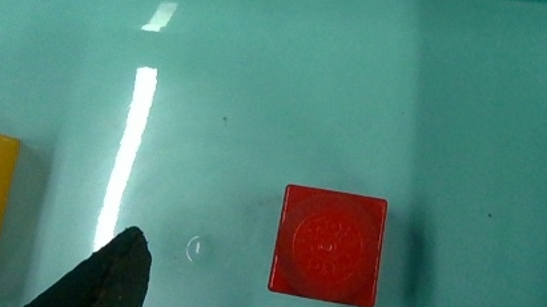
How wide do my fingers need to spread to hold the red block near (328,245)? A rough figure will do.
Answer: 0.03 m
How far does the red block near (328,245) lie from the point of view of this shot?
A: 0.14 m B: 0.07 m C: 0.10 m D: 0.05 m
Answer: A
